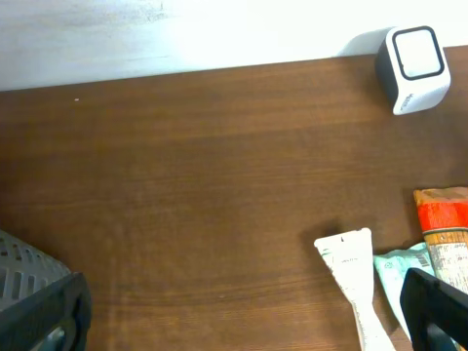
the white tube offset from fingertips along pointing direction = 27.7 centimetres.
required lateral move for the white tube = Right.
